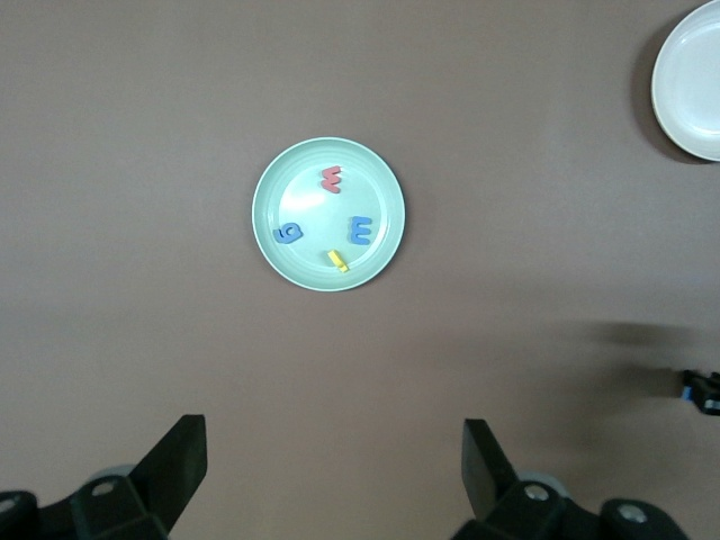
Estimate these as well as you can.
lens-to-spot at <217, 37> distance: 22 in
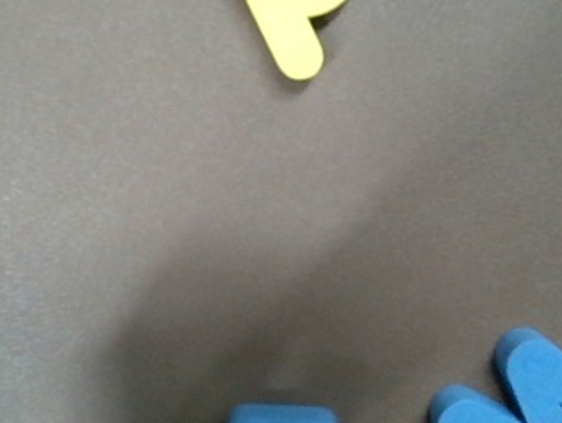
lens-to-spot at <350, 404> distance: 6 in
